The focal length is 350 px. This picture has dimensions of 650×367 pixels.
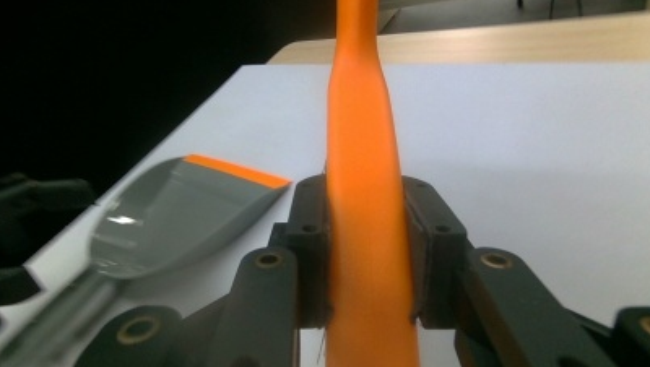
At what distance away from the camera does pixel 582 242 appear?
0.603 feet

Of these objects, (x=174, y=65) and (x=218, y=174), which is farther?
(x=174, y=65)

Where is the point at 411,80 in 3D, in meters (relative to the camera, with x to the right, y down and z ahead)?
(0.086, -0.102, 0.349)

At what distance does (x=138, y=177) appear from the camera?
392 millimetres

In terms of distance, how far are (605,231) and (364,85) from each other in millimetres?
170

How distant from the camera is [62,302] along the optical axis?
27.5 cm

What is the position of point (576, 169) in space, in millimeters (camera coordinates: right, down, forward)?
(154, -8, 213)

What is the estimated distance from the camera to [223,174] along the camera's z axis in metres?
0.360

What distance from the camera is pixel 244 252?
11.14 inches

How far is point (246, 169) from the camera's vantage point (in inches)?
14.09

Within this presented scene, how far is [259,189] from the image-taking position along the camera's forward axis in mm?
320

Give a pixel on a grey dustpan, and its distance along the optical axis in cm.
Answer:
[169, 218], 35.6 cm

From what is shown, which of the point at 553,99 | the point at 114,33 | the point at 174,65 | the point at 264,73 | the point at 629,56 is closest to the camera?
the point at 553,99

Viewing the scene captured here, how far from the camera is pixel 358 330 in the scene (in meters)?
0.075

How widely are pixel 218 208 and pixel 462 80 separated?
25.3 centimetres

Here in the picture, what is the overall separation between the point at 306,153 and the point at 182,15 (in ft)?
2.287

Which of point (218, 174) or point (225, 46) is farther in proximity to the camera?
point (225, 46)

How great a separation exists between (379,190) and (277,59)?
54.8 centimetres
